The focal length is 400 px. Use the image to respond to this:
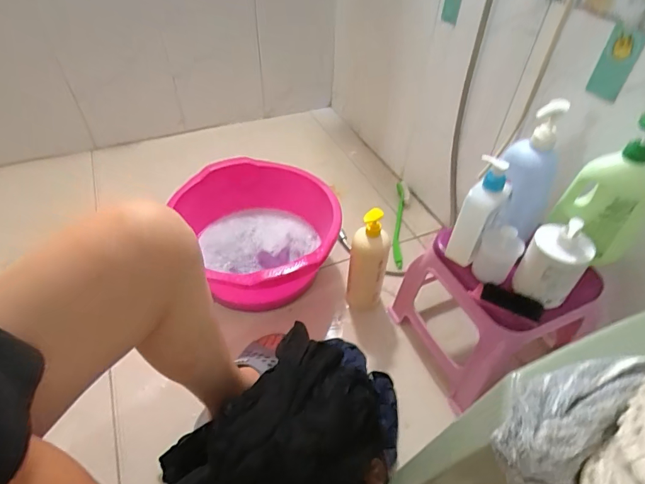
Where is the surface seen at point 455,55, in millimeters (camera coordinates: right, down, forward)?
(335, -467, 1004)

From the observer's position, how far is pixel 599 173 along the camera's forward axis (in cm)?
61.3

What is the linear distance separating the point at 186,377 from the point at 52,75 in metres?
1.422

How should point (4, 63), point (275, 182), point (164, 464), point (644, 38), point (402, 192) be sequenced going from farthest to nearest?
point (4, 63), point (402, 192), point (275, 182), point (164, 464), point (644, 38)

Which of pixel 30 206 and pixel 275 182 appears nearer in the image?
pixel 275 182

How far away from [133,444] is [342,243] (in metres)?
0.659

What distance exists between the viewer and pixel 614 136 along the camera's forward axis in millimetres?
649

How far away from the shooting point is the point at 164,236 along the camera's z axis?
0.445m

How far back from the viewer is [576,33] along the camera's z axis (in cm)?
67.3

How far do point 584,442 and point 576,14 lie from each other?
2.270 feet

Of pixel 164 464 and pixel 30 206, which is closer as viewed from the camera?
pixel 164 464

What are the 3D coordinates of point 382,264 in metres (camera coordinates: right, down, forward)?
(0.126, 0.046, 0.851)

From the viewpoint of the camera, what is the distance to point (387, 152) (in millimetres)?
1330

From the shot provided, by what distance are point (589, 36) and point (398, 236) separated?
25.19 inches

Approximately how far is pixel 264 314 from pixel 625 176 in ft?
2.439

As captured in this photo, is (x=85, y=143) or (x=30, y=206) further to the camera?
(x=85, y=143)

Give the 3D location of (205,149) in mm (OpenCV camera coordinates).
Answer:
(-414, -327, 1436)

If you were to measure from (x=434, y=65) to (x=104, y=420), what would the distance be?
3.675ft

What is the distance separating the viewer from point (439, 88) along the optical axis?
109.3 cm

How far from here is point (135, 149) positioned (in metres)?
1.413

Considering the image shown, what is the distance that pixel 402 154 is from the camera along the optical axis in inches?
50.17

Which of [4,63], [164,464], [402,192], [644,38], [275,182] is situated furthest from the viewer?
[4,63]

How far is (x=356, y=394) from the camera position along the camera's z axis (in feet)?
1.994
